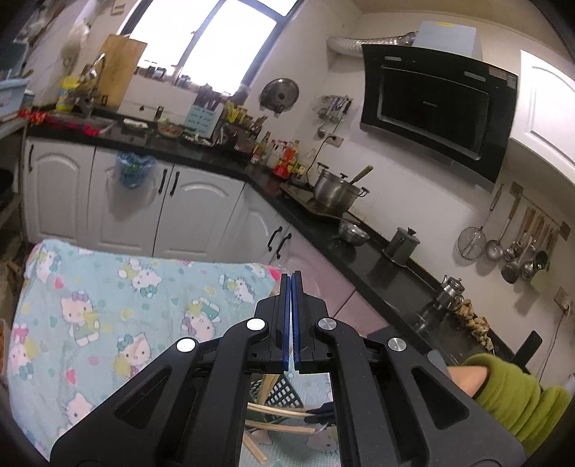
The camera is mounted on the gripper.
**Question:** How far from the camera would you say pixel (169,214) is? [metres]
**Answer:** 1.041 m.

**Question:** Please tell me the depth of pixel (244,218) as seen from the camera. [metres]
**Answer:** 1.187 m.

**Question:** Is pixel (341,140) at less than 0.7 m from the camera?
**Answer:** No.

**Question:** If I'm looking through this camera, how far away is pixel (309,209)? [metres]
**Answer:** 0.914 m.

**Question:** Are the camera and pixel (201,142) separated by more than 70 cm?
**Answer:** Yes.

